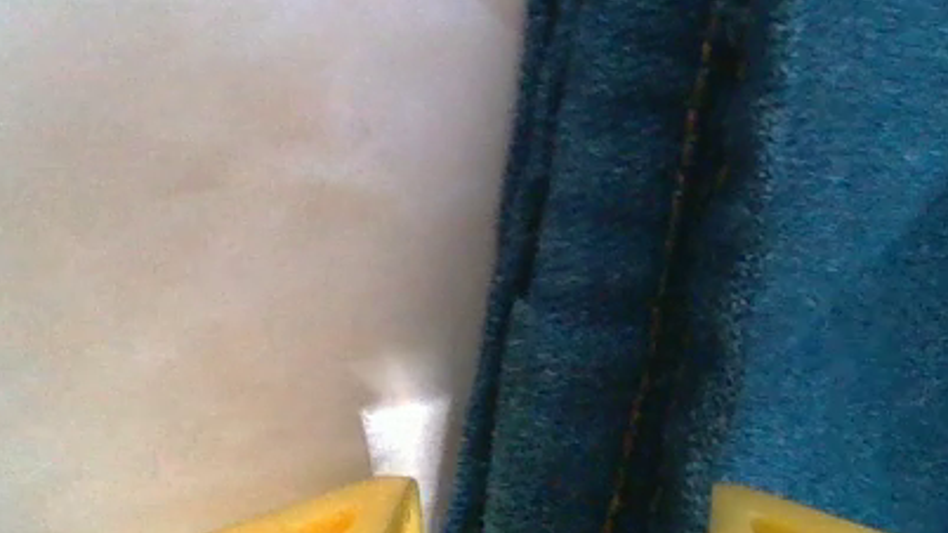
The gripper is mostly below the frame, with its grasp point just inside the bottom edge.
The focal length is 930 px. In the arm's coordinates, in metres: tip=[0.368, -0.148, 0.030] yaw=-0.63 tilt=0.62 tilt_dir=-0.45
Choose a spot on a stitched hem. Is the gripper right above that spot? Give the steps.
Stitched hem: at (586, 321)
Spot straight below the gripper: (553, 525)
Offset right in the picture ≈ 0.001 m
Offset up in the picture ≈ 0.024 m
Picture right, in the arm's axes = (cos(yaw), sin(yaw)) = (cos(-0.63), sin(-0.63)) = (0.808, -0.589)
Picture up, in the arm's axes = (-sin(yaw), cos(yaw)) = (0.589, 0.808)
Move = offset right * picture right + offset up * picture up = 0.001 * (0.808, -0.589) + 0.024 * (0.589, 0.808) = (0.015, 0.019) m
Target = tip + move = (0.368, -0.148) + (0.015, 0.019) = (0.383, -0.129) m
Distance to move = sqrt(0.015^2 + 0.019^2) = 0.024 m
Lined up (within 0.02 m)? 0.024 >= 0.02, so no
